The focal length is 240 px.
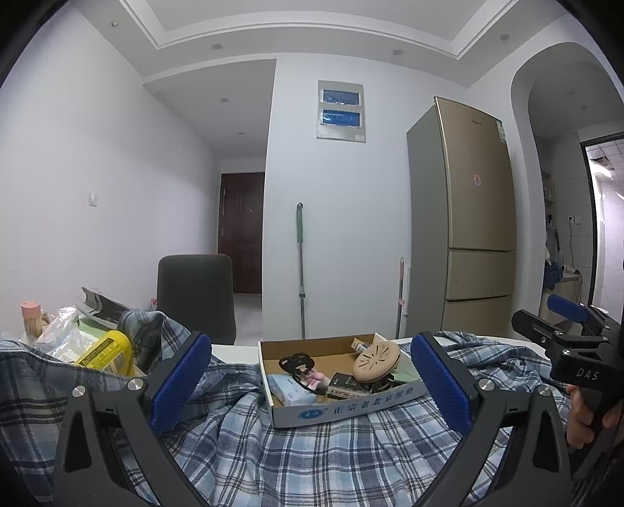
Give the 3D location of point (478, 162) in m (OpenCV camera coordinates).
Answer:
(0.871, -0.525, 0.947)

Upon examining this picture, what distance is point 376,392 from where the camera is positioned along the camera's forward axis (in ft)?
1.012

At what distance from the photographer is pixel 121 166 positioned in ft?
4.541

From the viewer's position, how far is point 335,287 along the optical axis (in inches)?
58.54

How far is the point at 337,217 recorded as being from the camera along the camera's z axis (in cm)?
146.0

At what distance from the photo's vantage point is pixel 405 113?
1.412 meters

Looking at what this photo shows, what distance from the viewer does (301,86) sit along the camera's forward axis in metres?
1.368

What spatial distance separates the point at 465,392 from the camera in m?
0.065

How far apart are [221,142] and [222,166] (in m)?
0.786

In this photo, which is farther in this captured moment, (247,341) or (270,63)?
(247,341)

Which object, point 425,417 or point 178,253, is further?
point 178,253

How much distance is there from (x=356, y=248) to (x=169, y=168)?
2228 mm

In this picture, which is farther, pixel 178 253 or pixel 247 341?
pixel 178 253

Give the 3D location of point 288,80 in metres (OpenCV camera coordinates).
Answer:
(-0.167, -1.319, 1.361)

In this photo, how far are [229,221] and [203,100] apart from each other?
2.365 m

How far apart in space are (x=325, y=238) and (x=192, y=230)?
234.8cm

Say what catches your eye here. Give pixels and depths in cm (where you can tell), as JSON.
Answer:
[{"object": "yellow pack", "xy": [105, 351]}, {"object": "dark chair", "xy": [195, 292], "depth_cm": 95.9}, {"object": "mop", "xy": [300, 273], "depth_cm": 146.7}, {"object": "gold fridge", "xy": [475, 218], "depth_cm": 97.3}]

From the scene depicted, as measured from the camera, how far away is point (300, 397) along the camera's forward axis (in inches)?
10.82
